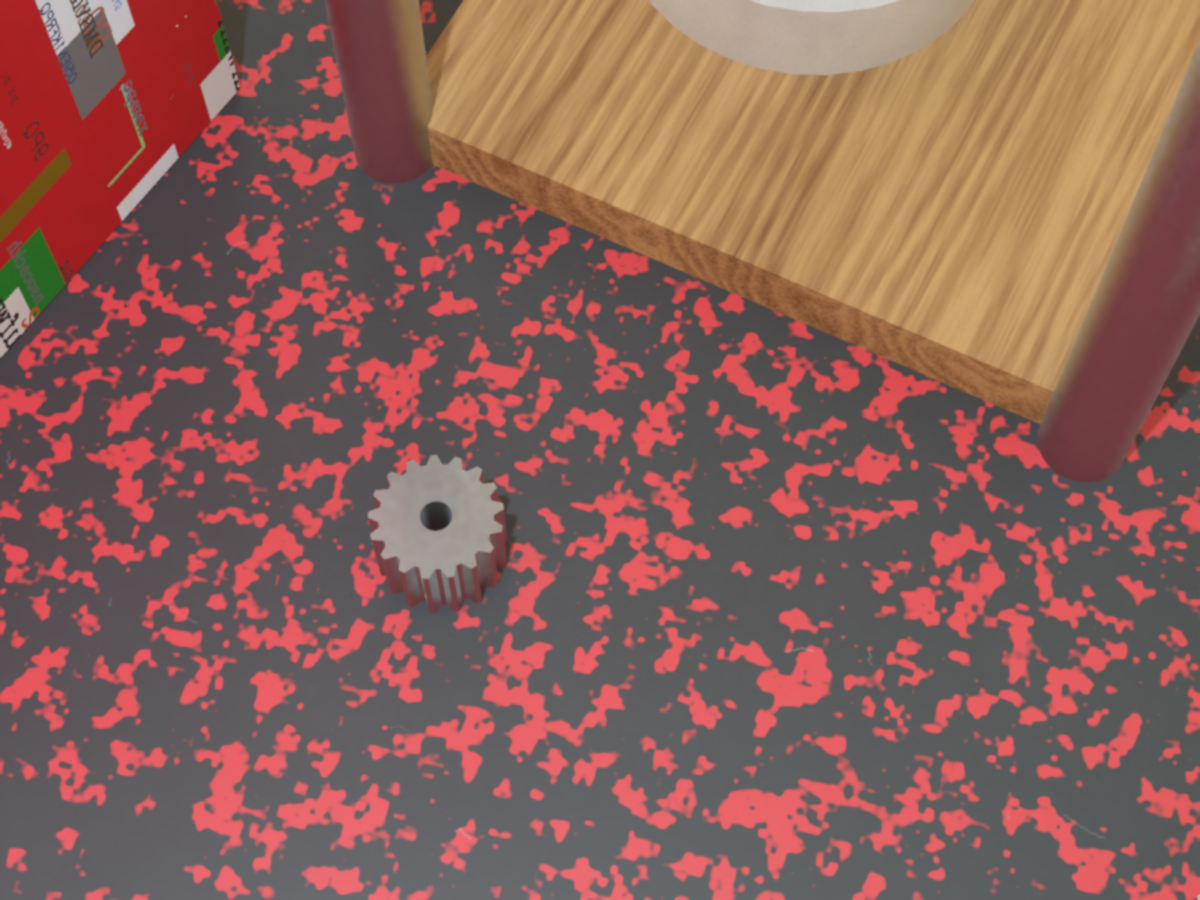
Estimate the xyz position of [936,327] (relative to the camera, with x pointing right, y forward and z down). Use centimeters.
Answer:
(7.6, 46.5, -2.8)

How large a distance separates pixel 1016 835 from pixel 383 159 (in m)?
0.214

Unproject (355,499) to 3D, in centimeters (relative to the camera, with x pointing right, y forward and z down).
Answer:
(-5.5, 46.4, 1.1)

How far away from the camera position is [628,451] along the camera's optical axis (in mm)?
469

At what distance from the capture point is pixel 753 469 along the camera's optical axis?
1.531 ft

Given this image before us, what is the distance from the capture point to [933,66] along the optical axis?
49.7cm

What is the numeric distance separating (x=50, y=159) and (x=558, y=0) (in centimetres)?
13.1

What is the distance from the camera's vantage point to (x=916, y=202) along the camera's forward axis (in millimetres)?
479

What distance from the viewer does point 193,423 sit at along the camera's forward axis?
472 millimetres

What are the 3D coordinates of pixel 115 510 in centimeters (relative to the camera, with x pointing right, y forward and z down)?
(-10.9, 46.3, 1.4)

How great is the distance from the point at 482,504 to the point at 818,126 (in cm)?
12.7

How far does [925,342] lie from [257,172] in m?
0.168

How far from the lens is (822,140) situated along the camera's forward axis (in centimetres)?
48.7

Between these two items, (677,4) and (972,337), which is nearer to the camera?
(972,337)

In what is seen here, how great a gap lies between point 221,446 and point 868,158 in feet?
0.543

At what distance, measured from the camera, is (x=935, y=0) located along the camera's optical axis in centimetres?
48.3

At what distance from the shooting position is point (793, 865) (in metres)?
0.426

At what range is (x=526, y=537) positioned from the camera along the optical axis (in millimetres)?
459

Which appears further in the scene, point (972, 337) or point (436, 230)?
point (436, 230)

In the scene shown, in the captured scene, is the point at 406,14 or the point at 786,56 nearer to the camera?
the point at 406,14

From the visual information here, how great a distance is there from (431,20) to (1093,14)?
0.165m
